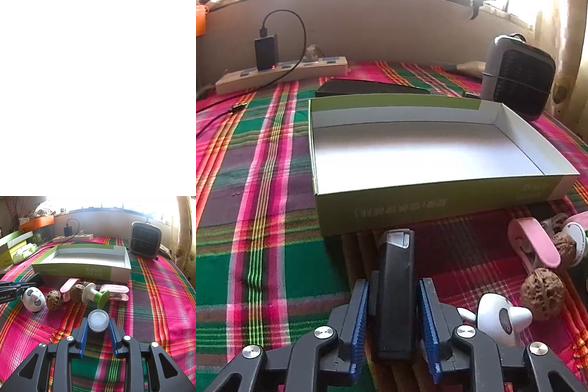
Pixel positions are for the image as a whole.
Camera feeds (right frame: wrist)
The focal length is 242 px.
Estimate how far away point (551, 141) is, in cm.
31.3
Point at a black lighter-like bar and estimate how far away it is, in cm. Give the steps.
Location: (394, 287)
Opposite edges: (377, 294), (416, 294)
Apparent size = 416 - 377 = 39 px
Real size ≈ 1.7 cm
Distance = focal length · real size / apparent size = 242 · 1.7 / 39 = 10.5 cm
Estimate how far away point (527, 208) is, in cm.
19.0
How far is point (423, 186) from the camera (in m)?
0.136
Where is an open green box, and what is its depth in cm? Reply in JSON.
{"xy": [432, 197], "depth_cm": 14.6}
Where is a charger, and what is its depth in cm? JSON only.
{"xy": [266, 52], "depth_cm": 30.8}
